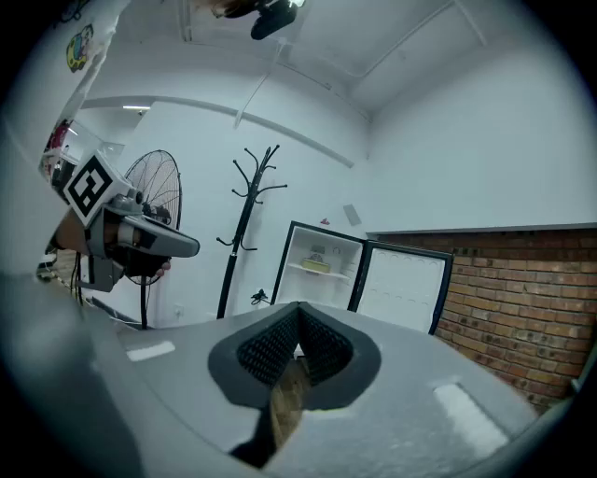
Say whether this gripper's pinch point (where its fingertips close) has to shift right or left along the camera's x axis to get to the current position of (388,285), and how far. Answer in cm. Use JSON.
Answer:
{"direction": "right", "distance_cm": 41.0}

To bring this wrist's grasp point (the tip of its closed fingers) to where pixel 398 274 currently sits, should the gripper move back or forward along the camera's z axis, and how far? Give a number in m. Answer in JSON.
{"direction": "forward", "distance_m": 0.428}

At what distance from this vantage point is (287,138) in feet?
3.685

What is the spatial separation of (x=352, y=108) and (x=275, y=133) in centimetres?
106.1

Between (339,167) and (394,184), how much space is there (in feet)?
1.772

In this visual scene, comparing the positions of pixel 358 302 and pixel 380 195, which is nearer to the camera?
pixel 358 302

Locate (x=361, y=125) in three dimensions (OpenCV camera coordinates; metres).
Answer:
(0.730, -1.281, 1.317)

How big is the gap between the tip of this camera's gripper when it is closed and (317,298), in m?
0.838

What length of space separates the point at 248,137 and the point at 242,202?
57.4 centimetres

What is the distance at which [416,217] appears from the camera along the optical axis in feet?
2.539

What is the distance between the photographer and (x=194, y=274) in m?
0.906

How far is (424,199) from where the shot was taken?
72.4 cm

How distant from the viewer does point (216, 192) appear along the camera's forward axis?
3.145 feet

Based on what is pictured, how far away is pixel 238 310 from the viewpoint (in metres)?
1.018

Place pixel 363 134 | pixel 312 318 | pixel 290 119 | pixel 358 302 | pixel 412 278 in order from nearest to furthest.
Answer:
pixel 312 318
pixel 412 278
pixel 358 302
pixel 290 119
pixel 363 134

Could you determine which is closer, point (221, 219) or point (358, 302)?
point (358, 302)

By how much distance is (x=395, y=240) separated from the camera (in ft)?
3.310

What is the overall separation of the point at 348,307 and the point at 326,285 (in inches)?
9.27

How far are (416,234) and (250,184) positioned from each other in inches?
48.93

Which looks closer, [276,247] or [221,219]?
[221,219]

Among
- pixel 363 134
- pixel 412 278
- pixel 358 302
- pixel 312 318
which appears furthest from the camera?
pixel 363 134

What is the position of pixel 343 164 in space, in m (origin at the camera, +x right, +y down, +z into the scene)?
(0.450, -0.708, 1.290)

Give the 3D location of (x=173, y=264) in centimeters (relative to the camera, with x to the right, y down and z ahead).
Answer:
(-95.7, 22.5, 85.9)

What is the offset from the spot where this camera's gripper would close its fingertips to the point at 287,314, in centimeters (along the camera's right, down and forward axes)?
(-0.1, 0.3, -1.4)

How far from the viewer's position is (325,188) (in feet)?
4.053

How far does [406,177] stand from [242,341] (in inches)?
50.36

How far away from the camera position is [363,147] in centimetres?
131.3
